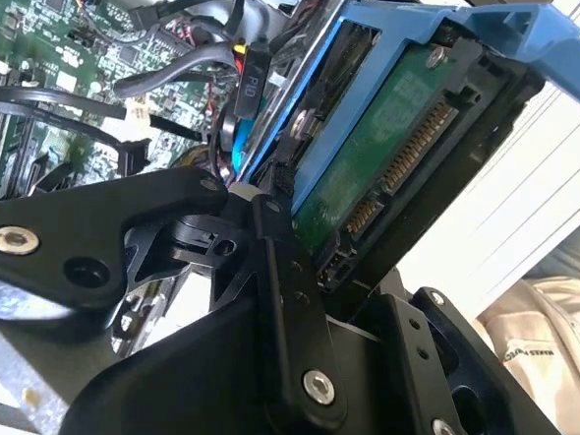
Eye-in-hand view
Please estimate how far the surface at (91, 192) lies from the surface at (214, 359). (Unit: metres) 0.044 meters.
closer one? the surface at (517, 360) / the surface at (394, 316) The surface at (394, 316).
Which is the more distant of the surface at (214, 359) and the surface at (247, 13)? The surface at (247, 13).
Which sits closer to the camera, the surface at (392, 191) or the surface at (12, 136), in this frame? The surface at (392, 191).
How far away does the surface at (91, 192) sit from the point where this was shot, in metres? 0.081 meters.
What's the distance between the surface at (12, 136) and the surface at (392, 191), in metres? 0.338 meters.
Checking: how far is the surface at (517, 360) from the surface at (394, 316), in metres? 0.554 meters.
